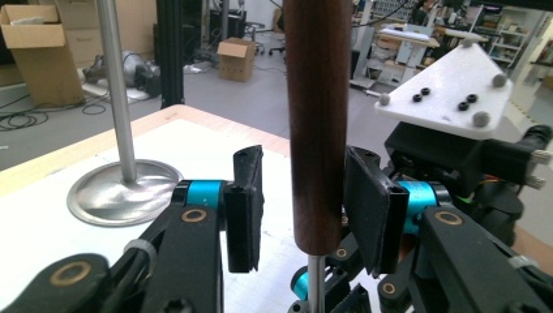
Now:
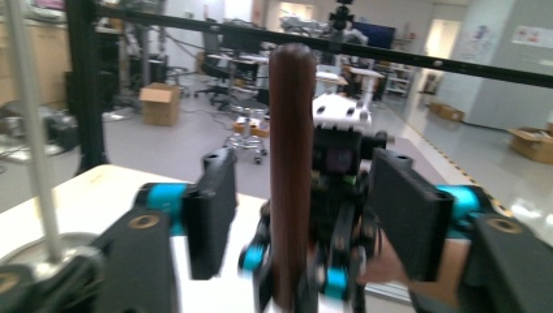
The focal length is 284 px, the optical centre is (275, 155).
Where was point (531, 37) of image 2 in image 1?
out of view
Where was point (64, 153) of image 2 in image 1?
[150, 99]
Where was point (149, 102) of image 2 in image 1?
[225, 56]
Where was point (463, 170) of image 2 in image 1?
out of view
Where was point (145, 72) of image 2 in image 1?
[224, 27]
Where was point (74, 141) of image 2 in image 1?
[159, 88]
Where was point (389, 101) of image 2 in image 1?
hidden
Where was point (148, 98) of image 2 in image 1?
[224, 52]
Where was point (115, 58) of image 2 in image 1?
[198, 13]
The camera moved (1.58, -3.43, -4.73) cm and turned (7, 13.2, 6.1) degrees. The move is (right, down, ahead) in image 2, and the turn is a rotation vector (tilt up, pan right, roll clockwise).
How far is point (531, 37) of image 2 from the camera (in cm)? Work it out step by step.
Same point in image 1: out of view, so can't triangulate
Depth: about 421.3 cm
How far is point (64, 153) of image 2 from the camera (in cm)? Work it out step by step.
Same point in image 1: (150, 99)
Lens distortion: small
With the camera's turn undone = (150, 99) rotated by (-7, -13.2, -6.1) degrees = (60, 148)
Shift in y = 148 - 153 = -5 px, too small to triangulate
Depth: about 195.5 cm
